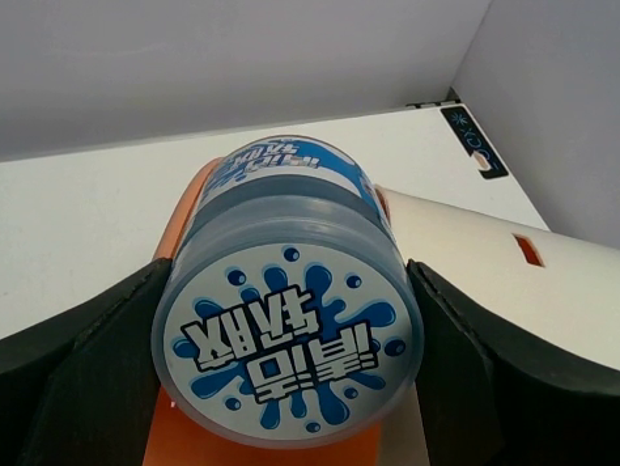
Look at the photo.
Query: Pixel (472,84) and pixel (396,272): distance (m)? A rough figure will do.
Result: The Euclidean distance from pixel (472,84) to pixel (396,272) measures 0.57 m.
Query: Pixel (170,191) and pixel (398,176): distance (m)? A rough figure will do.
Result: The Euclidean distance from pixel (170,191) to pixel (398,176) measures 0.23 m.
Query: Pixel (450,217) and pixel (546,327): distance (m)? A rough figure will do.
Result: The Euclidean distance from pixel (450,217) to pixel (546,327) measures 0.05 m.
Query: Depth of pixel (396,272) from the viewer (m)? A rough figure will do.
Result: Pixel (396,272) lies at roughly 0.11 m from the camera.
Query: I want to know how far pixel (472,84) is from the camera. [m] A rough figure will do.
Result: From the viewpoint of this photo, pixel (472,84) is 0.62 m away.
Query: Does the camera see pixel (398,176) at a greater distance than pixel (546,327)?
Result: yes
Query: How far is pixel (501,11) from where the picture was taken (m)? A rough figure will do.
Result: Relative to the camera, pixel (501,11) sits at a depth of 0.55 m.
